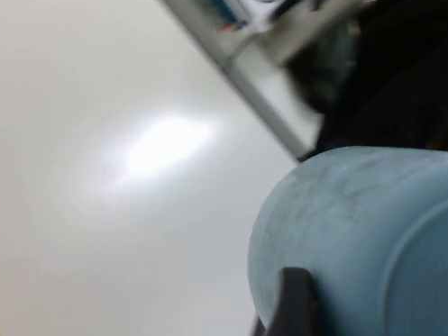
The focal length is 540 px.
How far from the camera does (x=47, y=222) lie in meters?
0.527

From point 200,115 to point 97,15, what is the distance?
186 millimetres

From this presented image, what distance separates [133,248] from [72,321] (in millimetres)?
107

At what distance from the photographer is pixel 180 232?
0.641m

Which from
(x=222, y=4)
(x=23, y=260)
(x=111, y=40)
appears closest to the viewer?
(x=23, y=260)

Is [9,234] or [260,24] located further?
[260,24]

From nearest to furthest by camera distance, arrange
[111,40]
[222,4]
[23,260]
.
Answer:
[23,260]
[111,40]
[222,4]

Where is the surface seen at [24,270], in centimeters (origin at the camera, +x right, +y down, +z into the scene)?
(-17.7, 9.1, 49.2)

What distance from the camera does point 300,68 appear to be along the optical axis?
1.022 meters

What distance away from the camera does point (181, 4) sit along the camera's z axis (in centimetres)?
86.1

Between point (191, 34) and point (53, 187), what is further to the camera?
point (191, 34)

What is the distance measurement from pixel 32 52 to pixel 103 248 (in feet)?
0.755

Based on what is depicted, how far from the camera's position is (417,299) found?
93 millimetres

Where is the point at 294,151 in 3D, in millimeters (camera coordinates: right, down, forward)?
(119, -29, 905)

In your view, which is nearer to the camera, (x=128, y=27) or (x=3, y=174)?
(x=3, y=174)

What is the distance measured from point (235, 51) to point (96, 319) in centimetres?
53.9

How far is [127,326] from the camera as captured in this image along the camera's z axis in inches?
21.17

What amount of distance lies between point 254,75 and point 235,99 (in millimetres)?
99

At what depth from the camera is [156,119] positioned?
695 mm

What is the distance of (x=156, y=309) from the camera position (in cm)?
56.9

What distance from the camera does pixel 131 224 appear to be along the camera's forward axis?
595 mm

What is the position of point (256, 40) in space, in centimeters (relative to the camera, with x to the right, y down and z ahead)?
(5.9, -23.1, 97.9)
